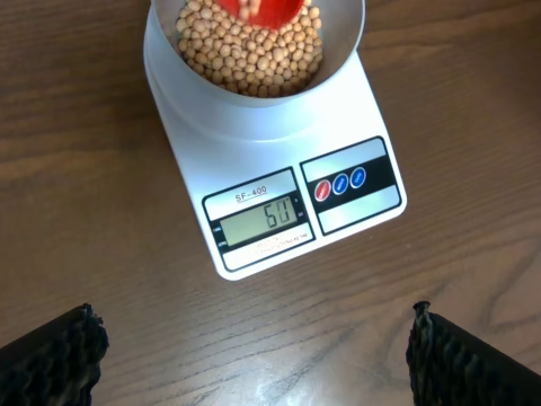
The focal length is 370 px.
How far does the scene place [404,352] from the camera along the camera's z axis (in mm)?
285

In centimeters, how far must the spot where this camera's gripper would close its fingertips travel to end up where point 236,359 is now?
18.5

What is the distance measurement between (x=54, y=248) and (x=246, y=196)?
0.447 ft

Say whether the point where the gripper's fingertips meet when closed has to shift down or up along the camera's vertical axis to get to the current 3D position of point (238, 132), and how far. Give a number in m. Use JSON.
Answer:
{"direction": "up", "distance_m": 0.080}

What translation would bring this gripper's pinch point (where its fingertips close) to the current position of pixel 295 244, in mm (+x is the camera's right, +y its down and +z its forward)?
(21, -5, 166)

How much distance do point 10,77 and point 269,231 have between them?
0.212 m

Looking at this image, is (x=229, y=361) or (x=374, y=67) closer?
(x=229, y=361)

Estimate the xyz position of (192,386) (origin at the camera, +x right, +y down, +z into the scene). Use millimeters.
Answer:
(-55, 129, 254)

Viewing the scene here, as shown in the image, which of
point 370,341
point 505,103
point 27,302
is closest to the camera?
point 27,302

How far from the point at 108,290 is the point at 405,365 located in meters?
0.229

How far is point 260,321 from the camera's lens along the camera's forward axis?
26.7 cm

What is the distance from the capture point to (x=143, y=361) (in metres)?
0.250

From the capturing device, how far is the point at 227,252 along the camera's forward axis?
0.820 feet

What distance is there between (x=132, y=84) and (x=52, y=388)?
0.233 meters

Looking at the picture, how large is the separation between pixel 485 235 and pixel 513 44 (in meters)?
0.174

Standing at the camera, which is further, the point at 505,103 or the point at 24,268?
the point at 505,103

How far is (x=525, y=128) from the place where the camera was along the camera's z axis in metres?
0.324

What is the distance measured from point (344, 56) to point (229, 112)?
0.076 m

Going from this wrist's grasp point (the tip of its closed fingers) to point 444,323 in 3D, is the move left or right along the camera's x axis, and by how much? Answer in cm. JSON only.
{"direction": "right", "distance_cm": 4.4}

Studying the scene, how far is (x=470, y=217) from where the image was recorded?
0.306 meters

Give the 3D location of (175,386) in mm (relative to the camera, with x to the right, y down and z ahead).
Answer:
(-67, 128, 252)

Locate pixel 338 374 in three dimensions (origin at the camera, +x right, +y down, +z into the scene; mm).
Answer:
(51, 129, 274)

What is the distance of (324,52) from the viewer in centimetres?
24.3

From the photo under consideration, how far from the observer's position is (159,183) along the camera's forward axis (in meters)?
0.262

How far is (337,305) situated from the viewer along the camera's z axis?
279mm

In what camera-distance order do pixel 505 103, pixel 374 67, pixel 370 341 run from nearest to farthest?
pixel 370 341 < pixel 374 67 < pixel 505 103
